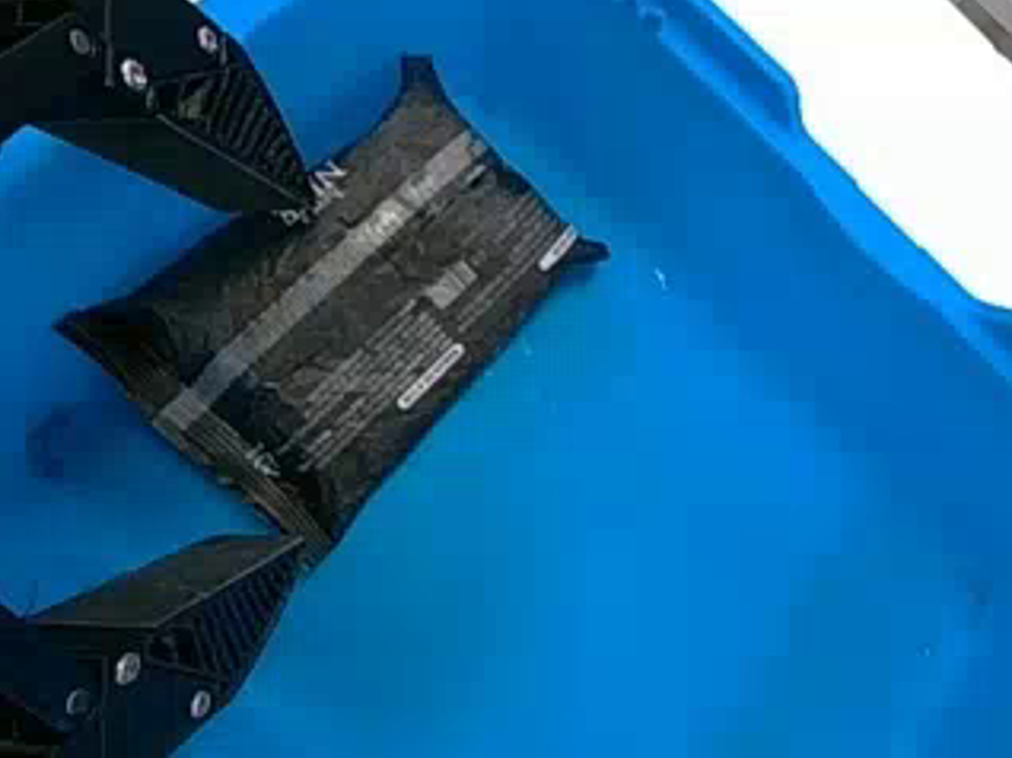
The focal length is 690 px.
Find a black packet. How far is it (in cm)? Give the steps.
Position in the image: (297, 348)
Endpoints: (182, 449), (486, 145)
Span in pixels = √((486 - 182)² + (449 - 145)²) = 430 px
Physical span ≈ 12.0 cm
Depth = focal length · physical span / span in pixels = 690 · 12.0 / 430 = 19.3 cm
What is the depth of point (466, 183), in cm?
19.7
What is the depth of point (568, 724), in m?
0.205
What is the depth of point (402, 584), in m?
0.201
